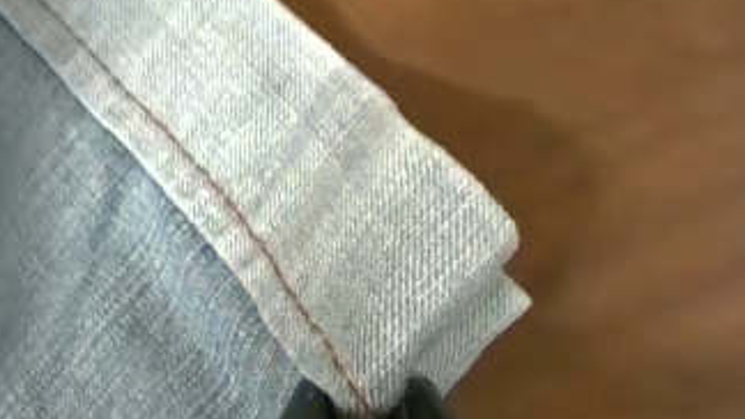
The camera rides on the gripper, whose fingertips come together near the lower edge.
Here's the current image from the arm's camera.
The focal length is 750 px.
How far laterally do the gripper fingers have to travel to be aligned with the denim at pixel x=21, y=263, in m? It comes to 0.058m to the left.
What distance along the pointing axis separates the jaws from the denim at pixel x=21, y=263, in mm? Looks like 29mm.
